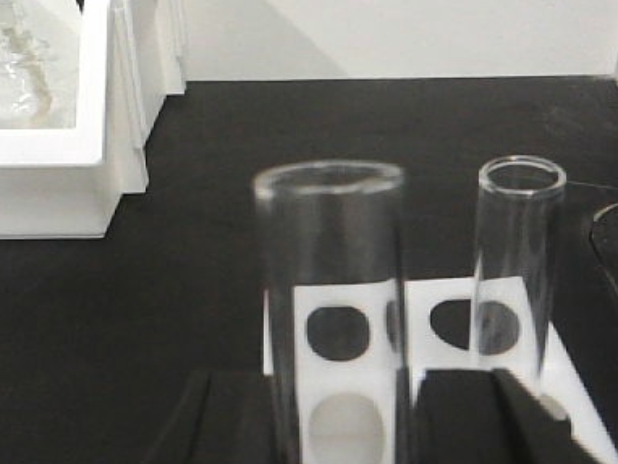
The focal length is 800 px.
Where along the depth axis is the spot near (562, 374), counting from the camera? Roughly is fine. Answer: 0.30 meters
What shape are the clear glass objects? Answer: They are tall, hollow cylinders with round open tops.
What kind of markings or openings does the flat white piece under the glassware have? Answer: Dark rounded spots
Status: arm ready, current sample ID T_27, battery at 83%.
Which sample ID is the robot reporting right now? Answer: The current sample ID is T_27.
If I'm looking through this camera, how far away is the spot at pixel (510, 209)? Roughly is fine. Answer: 0.20 meters
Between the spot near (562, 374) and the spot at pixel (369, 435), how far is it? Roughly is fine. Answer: 0.21 meters
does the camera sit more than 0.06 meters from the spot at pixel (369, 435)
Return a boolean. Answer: True
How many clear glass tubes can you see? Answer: Two tubes
